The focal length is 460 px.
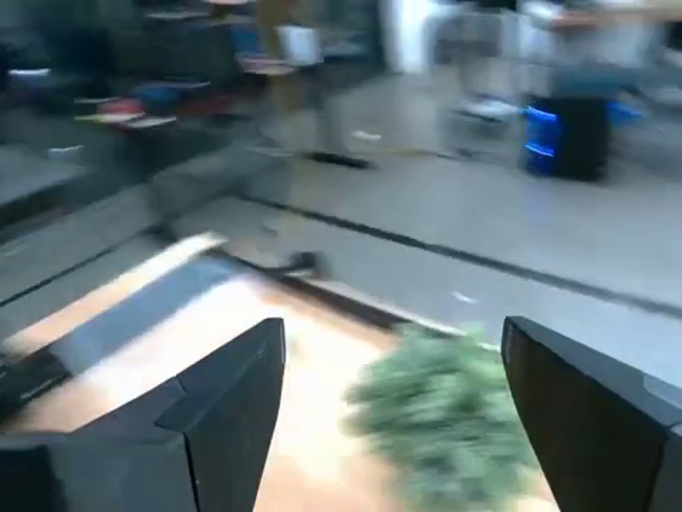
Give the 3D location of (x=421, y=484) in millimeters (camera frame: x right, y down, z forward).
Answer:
(52, 147, 294)

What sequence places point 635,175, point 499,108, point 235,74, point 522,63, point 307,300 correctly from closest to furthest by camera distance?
point 307,300 → point 235,74 → point 635,175 → point 522,63 → point 499,108

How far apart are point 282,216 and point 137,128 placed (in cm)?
97.7

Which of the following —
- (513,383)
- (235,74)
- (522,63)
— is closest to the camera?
(513,383)

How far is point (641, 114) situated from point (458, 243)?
1971mm

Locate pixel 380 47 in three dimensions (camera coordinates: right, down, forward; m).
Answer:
(0.424, -2.243, 4.923)

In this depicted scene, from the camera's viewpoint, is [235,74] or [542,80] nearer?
[235,74]

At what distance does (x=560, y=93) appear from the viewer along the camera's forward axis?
2527 mm

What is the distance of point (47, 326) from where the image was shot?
0.693 m

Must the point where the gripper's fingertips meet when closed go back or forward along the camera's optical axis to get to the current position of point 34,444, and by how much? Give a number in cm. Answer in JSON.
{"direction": "back", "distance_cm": 7.3}

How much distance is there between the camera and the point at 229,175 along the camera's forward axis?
3.641 m

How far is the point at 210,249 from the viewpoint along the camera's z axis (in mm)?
789

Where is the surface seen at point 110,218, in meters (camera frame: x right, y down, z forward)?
(-1.614, -0.263, 3.251)

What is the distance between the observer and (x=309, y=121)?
4098 millimetres

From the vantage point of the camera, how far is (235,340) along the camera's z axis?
0.092m

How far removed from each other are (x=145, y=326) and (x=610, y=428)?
65.9 cm

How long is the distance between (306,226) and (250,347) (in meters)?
2.645

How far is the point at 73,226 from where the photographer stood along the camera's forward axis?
3236mm

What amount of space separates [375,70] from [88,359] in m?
4.992

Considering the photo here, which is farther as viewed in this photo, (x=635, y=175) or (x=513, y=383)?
(x=635, y=175)

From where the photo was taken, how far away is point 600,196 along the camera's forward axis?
8.071 feet

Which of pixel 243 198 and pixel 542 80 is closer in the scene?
pixel 542 80

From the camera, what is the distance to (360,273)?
2.207m

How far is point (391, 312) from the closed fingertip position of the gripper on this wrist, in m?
0.475

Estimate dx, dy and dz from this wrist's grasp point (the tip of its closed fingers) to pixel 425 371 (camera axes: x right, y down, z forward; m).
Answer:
(0.045, 0.062, 0.208)

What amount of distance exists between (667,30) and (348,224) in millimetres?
2075

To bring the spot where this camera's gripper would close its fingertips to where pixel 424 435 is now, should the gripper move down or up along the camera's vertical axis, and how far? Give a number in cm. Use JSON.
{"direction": "down", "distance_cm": 10.0}
